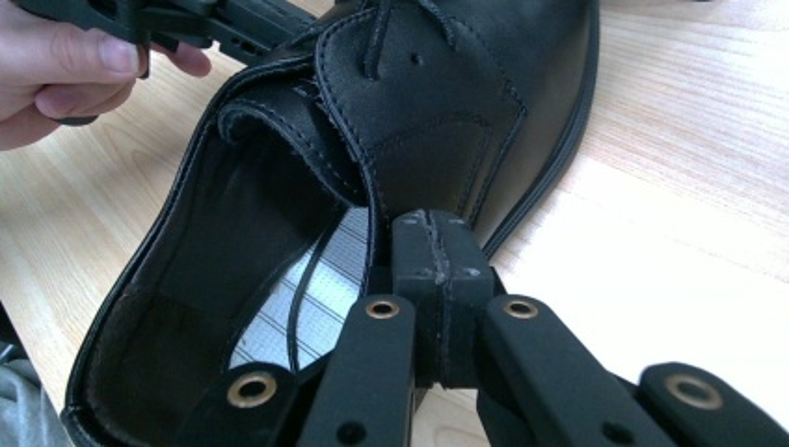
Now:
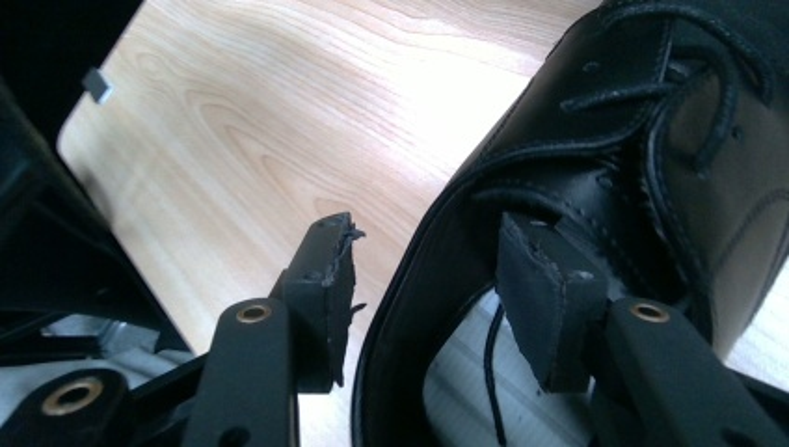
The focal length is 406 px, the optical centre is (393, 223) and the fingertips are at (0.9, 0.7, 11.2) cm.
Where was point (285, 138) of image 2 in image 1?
[157, 134]
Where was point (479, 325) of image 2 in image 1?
[286, 297]
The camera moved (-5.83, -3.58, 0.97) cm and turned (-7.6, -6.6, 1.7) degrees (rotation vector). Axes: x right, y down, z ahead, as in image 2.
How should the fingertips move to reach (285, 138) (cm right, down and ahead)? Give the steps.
Same point in image 1: (157, 134)
Lens distortion: small
Corrected for the turn = (157, 134) rotated by (7.6, 6.6, -1.7) degrees = (206, 89)
Shift in x = 206 - 285 = -79 px
Pixels from centre = 206 - 393 = -187 px
Depth = (focal length · move right - pixels from centre · move ahead) / shift = (406 · (-5.83) - (-187) · 0.97) / (-79) = (-2366.98 - (-181.39)) / (-79) = -2185.59 / (-79) = 27.7 cm
Right of the camera = (x - centre x) · depth / focal length = (285 - 393) · 27.7 / 406 = -7.4 cm
Down from the camera = (y - centre y) · depth / focal length = (138 - 223) · 27.7 / 406 = -5.8 cm
Offset = (right, down, depth) - fingertips = (-7.4, -5.8, 27.7) - (0.9, 0.7, 11.2) = (-8.3, -6.5, 16.5) cm
If I closed now, would that point be between the fingertips? no
